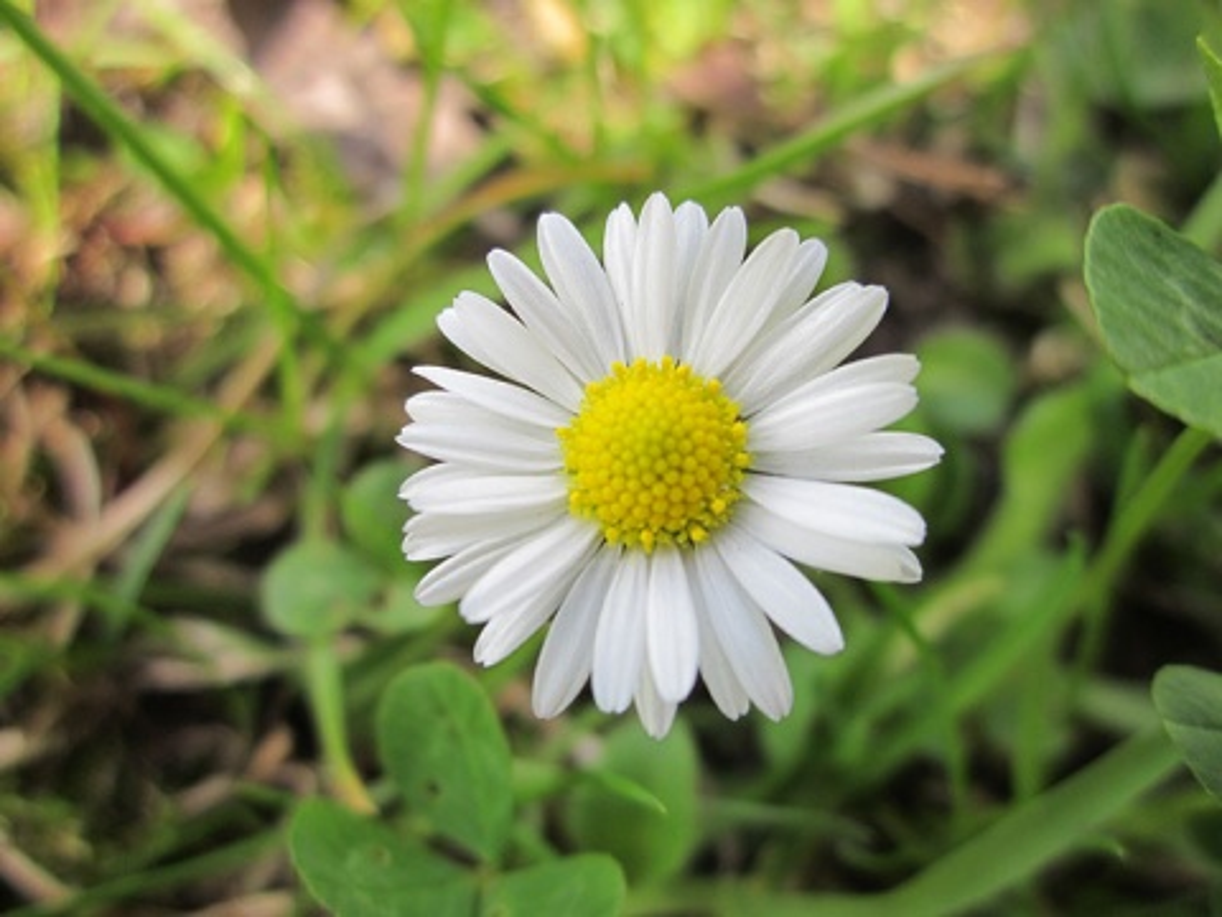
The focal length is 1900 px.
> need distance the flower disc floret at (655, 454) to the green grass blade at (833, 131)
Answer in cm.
about 2.4 cm
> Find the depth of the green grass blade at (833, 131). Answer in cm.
about 9.5 cm
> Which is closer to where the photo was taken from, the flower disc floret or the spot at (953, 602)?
the flower disc floret
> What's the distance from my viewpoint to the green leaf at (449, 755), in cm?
about 8.7 cm
